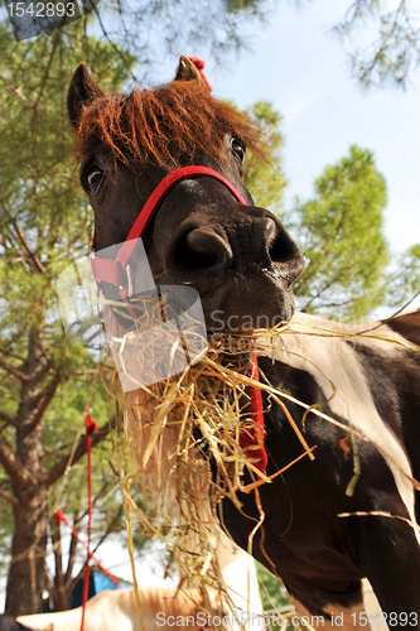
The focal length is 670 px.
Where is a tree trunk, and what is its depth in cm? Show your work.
Pixel: (28, 494)
Endpoints: (25, 612), (33, 335)
Span in pixels = sqrt((33 - 25)^2 + (612 - 335)^2) = 277 px
Actual span ≈ 190.0 cm
Depth = focal length * actual span / span in pixels = 670 * 190.0 / 277 = 459.6 cm
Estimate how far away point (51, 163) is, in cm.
427.8
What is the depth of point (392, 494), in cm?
140.3
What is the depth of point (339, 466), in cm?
142.3
